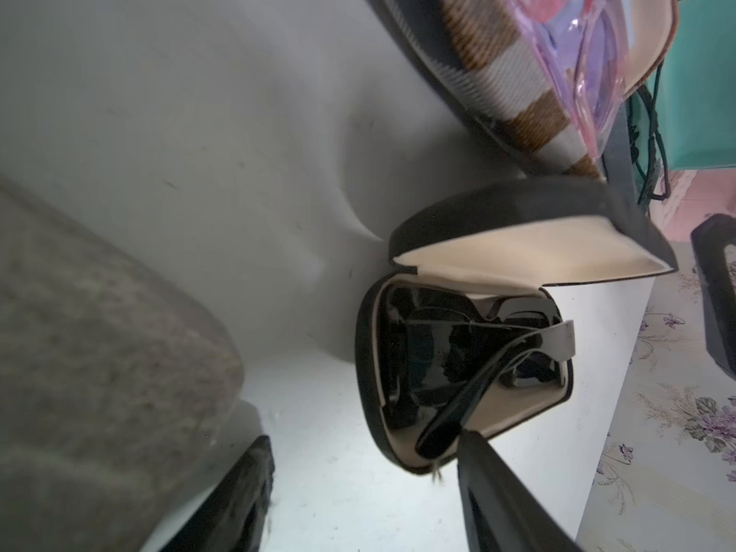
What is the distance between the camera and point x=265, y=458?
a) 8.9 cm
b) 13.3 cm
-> a
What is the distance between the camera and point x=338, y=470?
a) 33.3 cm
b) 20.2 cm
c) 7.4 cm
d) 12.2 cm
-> d
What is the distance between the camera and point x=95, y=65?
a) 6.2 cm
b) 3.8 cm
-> a
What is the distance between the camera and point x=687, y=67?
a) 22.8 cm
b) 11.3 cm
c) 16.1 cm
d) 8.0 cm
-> a
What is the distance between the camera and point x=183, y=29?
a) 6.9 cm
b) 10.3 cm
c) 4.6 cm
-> a
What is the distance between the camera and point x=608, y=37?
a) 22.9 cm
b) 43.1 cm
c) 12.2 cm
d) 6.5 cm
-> c
